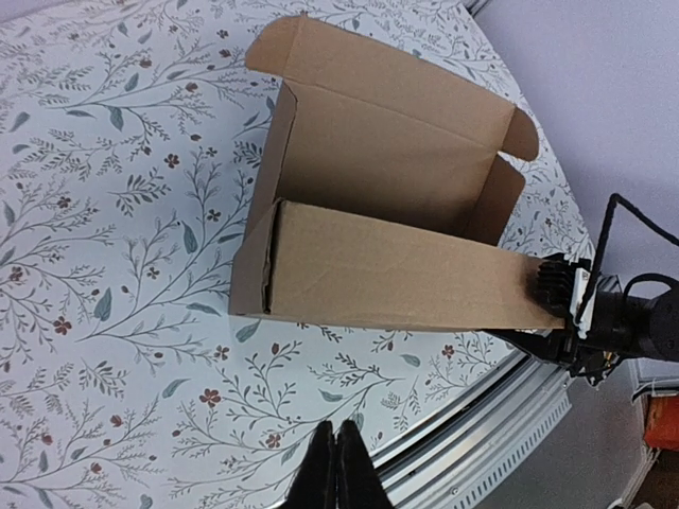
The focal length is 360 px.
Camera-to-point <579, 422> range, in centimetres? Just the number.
50.2

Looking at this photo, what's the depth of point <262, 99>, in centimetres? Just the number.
42.1

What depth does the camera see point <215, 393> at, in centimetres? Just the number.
31.8

